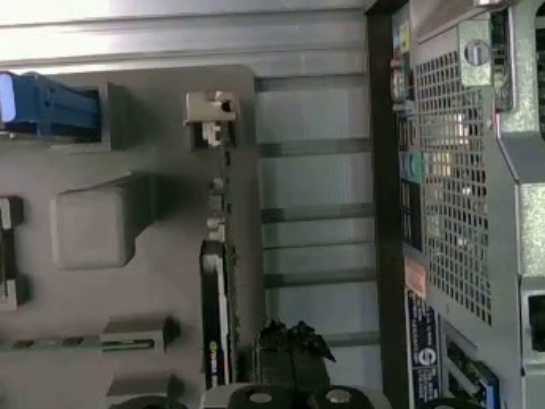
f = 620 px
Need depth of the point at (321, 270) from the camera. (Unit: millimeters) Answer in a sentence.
It's 387 millimetres away.

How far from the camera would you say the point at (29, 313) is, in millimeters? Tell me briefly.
Somewhere near 373 millimetres.

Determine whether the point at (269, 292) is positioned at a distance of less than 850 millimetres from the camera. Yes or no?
Yes.

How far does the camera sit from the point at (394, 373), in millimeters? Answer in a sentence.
The camera is 379 millimetres from the point at (394, 373).

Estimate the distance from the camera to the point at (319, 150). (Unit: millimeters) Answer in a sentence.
It's roughly 379 millimetres from the lens.

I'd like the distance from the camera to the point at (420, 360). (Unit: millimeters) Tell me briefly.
Looks like 378 millimetres.

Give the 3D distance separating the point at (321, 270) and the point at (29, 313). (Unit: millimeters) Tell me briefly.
About 177 millimetres apart.

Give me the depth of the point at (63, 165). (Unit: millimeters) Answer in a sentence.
It's roughly 364 millimetres from the lens.

